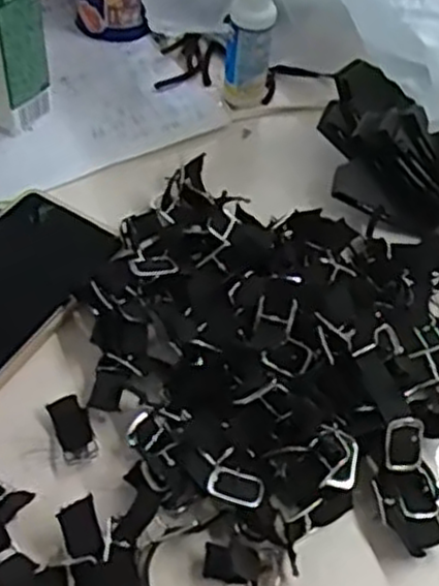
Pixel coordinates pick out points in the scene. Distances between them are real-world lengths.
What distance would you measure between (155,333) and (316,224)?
0.118 metres

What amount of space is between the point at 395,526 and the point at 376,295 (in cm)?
11.8

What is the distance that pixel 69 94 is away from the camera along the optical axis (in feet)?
1.817

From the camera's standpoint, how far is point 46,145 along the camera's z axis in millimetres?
520

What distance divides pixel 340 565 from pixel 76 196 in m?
0.279

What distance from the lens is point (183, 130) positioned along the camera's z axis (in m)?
0.537

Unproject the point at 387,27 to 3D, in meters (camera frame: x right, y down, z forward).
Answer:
(0.086, -0.135, 0.388)

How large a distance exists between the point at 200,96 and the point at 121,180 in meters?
0.098

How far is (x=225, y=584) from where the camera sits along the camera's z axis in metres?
0.349

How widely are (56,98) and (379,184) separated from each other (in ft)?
0.764

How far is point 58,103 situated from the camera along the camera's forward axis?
542 mm

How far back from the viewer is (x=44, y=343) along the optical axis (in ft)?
1.375

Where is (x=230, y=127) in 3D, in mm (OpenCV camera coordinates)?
(8, -116, 541)

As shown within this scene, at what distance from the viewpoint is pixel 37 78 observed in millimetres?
511

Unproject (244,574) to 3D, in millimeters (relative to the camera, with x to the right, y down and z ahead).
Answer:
(11, 123, 341)

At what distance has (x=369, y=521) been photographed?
1.212 feet

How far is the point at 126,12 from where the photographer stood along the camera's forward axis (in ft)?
1.918
